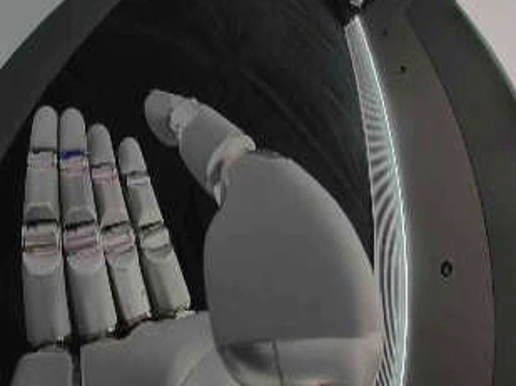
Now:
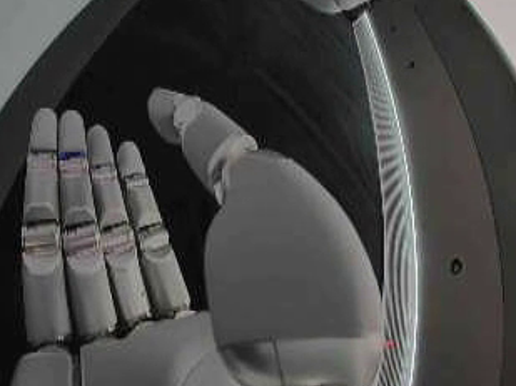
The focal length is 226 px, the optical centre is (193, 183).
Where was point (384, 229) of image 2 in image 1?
[374, 232]
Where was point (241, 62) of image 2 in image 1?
[230, 63]
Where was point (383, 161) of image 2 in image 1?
[373, 163]
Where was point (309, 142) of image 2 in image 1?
[298, 144]
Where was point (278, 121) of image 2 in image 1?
[266, 122]
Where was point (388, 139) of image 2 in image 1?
[378, 141]
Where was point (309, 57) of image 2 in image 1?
[300, 59]
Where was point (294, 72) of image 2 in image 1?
[284, 74]
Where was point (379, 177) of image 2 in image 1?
[369, 180]
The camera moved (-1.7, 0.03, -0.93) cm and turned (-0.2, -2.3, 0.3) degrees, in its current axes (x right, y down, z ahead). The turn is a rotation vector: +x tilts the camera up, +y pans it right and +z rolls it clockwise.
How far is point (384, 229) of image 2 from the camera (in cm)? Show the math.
Match in image 1: (374, 232)
Lens distortion: too large to triangulate
Estimated depth ~ 142.7 cm
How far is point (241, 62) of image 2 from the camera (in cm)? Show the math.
Match in image 1: (230, 63)
Lens distortion: too large to triangulate
Estimated depth ~ 100.6 cm
